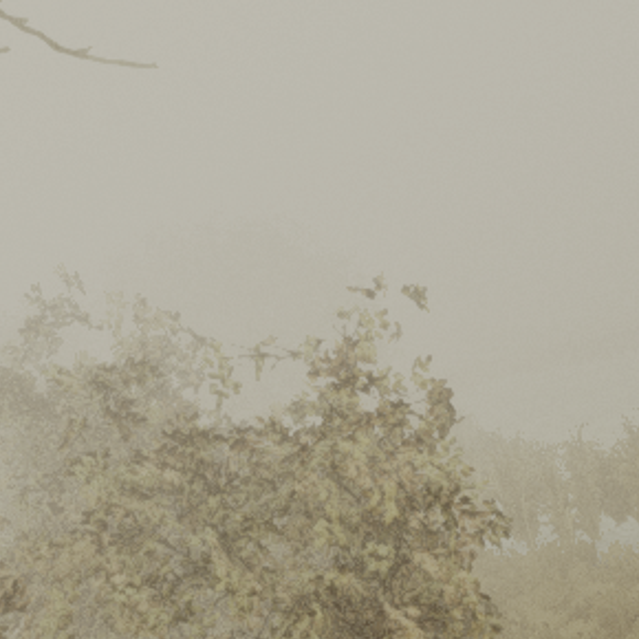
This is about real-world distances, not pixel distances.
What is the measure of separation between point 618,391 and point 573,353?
46.3 ft

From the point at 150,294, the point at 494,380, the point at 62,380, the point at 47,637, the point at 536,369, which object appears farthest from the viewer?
the point at 494,380

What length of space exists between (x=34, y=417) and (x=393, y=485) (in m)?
5.92

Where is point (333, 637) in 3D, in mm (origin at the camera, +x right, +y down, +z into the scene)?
(157, 3107, 7272)

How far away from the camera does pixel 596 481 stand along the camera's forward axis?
572 inches

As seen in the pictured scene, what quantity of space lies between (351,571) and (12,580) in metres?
3.15

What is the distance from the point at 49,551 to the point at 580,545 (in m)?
9.84

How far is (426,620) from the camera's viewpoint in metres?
7.26

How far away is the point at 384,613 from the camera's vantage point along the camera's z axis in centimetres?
717

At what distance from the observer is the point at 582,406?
109 ft

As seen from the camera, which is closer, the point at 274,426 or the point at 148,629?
the point at 148,629

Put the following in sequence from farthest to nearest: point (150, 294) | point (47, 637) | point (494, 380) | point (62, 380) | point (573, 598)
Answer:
1. point (494, 380)
2. point (150, 294)
3. point (573, 598)
4. point (62, 380)
5. point (47, 637)

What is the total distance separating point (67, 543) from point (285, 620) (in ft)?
7.35

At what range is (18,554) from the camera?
667cm

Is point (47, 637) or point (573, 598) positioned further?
point (573, 598)

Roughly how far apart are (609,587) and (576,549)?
240 centimetres

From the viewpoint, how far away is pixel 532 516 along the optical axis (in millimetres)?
14808

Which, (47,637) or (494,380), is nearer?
(47,637)

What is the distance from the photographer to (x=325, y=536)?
21.0 feet

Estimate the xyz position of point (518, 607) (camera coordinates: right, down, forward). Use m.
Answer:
(3.08, 4.37, 11.18)
